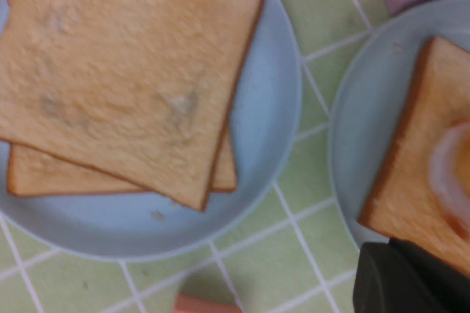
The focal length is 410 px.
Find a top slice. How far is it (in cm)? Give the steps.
Location: (107, 87)
Endpoints: (0, 39), (231, 105)
Size in pixels = sqrt((231 - 0)**2 + (105 - 39)**2) = 240 px
Physical size ~ 11.7 cm
Distance = focal length * physical size / size in pixels = 410 * 11.7 / 240 = 20.0 cm
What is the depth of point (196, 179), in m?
0.202
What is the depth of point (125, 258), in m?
0.206
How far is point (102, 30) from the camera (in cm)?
20.7
